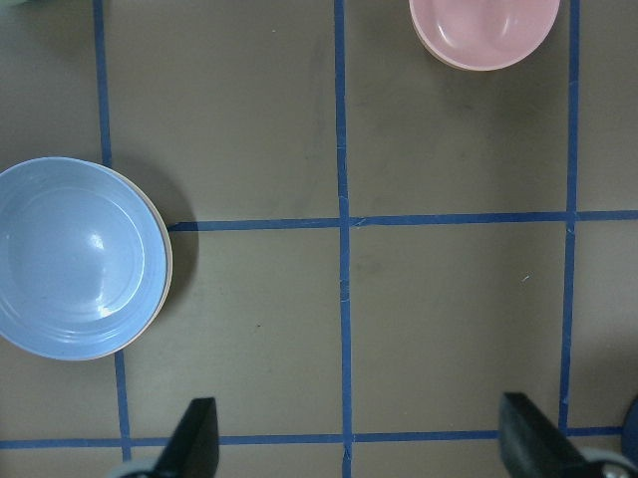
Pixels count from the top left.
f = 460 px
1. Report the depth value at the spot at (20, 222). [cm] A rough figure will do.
approx. 48 centimeters
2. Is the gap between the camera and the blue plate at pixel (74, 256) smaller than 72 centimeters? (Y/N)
Y
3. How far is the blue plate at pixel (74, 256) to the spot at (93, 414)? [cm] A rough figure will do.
approx. 18 centimeters
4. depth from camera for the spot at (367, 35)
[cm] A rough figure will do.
approx. 47 centimeters
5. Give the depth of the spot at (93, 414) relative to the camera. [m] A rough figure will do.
approx. 0.51 meters
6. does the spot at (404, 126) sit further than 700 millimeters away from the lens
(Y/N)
N
